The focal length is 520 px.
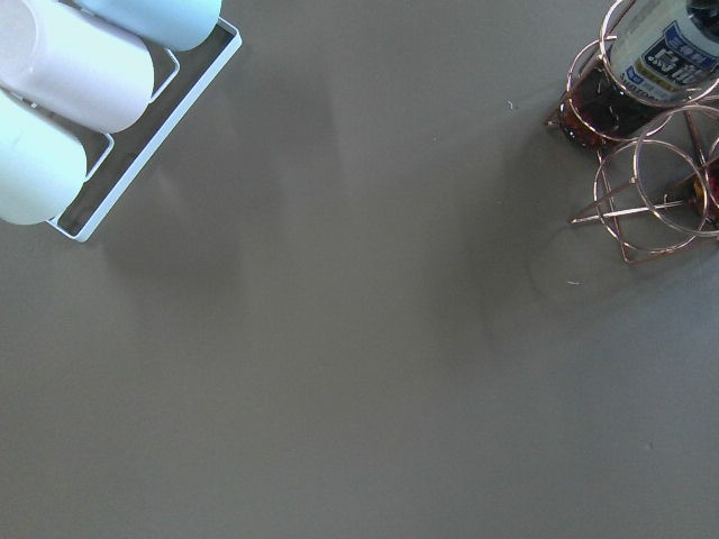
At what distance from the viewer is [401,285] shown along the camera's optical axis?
434 mm

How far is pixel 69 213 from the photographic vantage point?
441mm

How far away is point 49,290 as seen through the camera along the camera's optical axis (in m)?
0.433

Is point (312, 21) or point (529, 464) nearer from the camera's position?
point (529, 464)

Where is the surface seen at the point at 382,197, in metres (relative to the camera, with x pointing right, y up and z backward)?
(0.019, 0.064, -0.446)

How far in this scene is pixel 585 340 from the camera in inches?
16.79

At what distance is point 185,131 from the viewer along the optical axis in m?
0.456

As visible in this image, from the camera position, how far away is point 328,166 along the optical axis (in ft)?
1.479

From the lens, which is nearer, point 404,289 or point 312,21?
point 404,289

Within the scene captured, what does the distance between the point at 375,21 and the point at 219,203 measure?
0.713ft

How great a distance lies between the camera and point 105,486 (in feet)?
1.337

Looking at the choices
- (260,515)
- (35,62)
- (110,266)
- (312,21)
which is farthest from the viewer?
(312,21)

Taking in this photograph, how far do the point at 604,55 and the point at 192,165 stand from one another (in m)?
0.328

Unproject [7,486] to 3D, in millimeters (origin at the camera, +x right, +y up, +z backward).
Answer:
(-277, -169, -408)

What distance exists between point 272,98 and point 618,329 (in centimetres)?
35.3

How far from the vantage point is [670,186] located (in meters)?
0.446

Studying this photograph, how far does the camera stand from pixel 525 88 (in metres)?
0.463

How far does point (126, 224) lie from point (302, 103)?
18.3cm

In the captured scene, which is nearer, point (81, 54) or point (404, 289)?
point (81, 54)

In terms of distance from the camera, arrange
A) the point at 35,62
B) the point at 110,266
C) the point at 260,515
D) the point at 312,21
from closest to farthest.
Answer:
the point at 35,62
the point at 260,515
the point at 110,266
the point at 312,21

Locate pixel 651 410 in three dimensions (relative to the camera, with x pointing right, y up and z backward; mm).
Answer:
(233, -111, -418)

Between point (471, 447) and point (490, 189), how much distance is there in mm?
214

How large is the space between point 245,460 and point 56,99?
0.944 ft
